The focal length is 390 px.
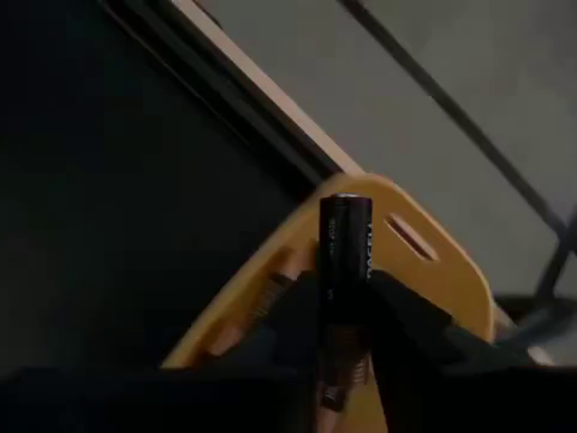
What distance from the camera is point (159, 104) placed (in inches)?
8.27

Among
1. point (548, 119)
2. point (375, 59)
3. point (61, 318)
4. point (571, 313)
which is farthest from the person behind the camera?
point (548, 119)

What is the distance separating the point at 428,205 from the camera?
49.80 inches

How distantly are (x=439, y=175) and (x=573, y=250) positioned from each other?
2.108 feet

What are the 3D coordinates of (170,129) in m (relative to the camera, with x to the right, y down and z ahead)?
(-0.063, -0.046, 0.209)

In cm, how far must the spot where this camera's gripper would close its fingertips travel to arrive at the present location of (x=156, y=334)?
11.5

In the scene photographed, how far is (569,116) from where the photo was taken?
1578 mm

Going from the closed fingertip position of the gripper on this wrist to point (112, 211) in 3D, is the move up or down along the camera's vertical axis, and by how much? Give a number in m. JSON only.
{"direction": "up", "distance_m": 0.022}

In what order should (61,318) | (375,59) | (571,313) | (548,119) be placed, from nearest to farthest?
(61,318) → (571,313) → (375,59) → (548,119)

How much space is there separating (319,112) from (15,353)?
1.13 metres

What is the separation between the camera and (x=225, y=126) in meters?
0.22

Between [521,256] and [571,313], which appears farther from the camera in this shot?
[521,256]

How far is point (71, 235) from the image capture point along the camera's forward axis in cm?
18.4

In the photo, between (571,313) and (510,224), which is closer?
(571,313)

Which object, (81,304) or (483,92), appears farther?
(483,92)

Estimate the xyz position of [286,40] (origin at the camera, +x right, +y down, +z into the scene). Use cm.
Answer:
(-0.5, -55.4, 123.2)

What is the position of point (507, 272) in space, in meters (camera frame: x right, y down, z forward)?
(0.752, 0.191, 1.310)

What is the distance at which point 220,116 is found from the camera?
21.6cm

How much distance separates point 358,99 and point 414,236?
116.3 cm

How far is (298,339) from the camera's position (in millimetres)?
66

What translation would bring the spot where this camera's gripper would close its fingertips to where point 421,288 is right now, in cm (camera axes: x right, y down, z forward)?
(5.2, 1.6, 8.3)

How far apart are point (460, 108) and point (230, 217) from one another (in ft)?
4.64

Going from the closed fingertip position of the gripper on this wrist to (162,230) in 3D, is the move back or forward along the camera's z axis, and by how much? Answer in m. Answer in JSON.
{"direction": "forward", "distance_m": 0.089}

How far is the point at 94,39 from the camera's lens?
0.21 metres

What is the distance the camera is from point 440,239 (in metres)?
0.18

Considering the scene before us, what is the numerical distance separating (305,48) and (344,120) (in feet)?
0.86

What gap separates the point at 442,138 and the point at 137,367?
53.35 inches
